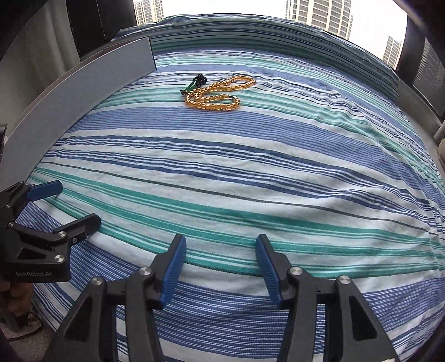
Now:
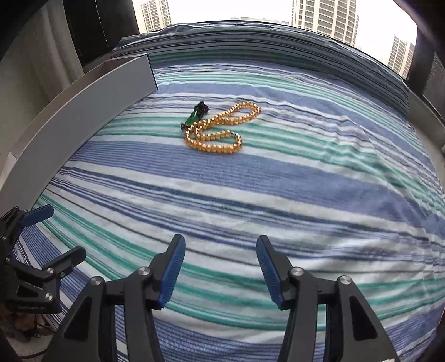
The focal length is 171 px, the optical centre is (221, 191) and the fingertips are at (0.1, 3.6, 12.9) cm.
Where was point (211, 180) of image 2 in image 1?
[212, 129]
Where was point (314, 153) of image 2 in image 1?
[308, 114]
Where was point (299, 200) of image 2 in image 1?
[299, 146]
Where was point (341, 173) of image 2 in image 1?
[335, 131]
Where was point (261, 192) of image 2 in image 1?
[261, 138]
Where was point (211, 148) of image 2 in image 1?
[211, 107]
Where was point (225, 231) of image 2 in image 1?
[227, 169]
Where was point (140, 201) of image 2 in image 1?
[139, 151]
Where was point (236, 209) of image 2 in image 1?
[238, 151]
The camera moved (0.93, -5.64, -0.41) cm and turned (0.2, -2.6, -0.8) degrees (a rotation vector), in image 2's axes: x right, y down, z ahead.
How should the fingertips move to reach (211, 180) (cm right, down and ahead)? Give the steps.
Match in image 1: (212, 129)
Lens distortion: small
With the camera's turn undone = (212, 129) rotated by (-0.2, 2.6, 0.8) degrees = (221, 130)
Shift in y = 130 - 180 = -50 px
Pixels from centre = 130 - 191 = -61 px
Depth = (focal length * move down - pixels from centre * move ahead) / shift = (171 * (-5.64) - (-61) * (-0.41)) / (-50) = (-964.44 - 25.01) / (-50) = -989.45 / (-50) = 19.8 cm
Right of the camera = (x - centre x) * depth / focal length = (211 - 221) * 19.8 / 171 = -1.2 cm
Down from the camera = (y - centre y) * depth / focal length = (180 - 191) * 19.8 / 171 = -1.3 cm
Offset = (right, down, depth) - fingertips = (-1.2, -1.3, 19.8) - (0.1, 3.6, 12.9) = (-1.3, -4.9, 6.9) cm
Is that point where the fingertips would close? no
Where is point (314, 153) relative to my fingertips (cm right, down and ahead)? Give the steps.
Match in image 1: (308, 114)
Lens distortion: too large to triangulate
Estimated depth ~ 20.2 cm
Right of the camera ~ 12.5 cm
Down from the camera ~ -5.1 cm
Offset = (right, down, depth) - fingertips = (12.5, -5.1, 20.2) - (0.1, 3.6, 12.9) = (12.4, -8.7, 7.3) cm
Is that point where the fingertips would close? no
